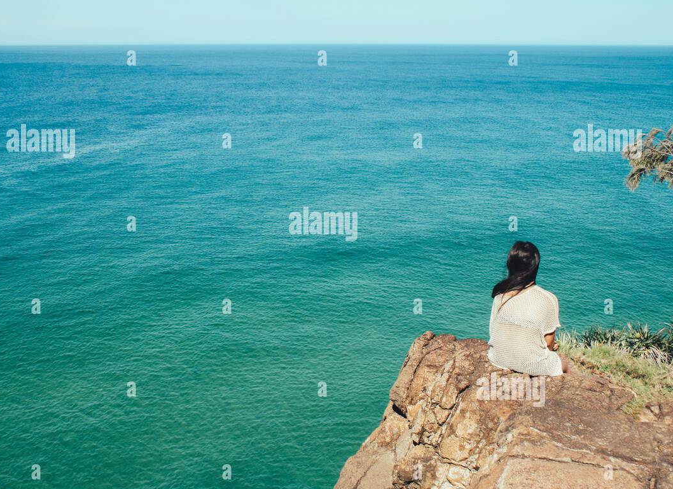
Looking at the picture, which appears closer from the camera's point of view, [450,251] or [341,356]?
[341,356]

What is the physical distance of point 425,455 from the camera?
41.1 ft

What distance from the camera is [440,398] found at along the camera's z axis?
13448 millimetres

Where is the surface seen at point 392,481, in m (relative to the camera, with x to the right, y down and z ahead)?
(1.38, 5.87, 13.07)

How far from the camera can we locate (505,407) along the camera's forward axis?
35.8 feet

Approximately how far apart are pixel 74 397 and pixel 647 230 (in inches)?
2691

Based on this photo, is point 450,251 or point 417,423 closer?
point 417,423

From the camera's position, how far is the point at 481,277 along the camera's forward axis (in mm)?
57045

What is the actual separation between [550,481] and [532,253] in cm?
371

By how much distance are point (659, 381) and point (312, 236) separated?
58.4 meters

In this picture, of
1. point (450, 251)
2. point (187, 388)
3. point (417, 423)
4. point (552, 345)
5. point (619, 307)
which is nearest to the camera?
point (552, 345)

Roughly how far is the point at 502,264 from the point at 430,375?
4590cm

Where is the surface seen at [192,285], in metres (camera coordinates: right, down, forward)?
(-15.39, 4.39, 56.15)

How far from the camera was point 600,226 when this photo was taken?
2761 inches

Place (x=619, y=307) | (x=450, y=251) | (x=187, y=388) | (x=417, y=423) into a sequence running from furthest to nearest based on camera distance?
(x=450, y=251), (x=619, y=307), (x=187, y=388), (x=417, y=423)

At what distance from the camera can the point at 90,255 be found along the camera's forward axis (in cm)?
6226

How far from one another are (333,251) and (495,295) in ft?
179

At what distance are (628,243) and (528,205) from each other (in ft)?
49.5

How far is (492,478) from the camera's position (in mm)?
8616

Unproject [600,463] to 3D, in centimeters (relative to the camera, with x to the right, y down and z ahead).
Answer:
(415, 345, 839)

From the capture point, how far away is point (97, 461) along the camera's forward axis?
111 feet

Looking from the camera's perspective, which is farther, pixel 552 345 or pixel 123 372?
pixel 123 372

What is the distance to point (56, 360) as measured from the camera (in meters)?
44.1
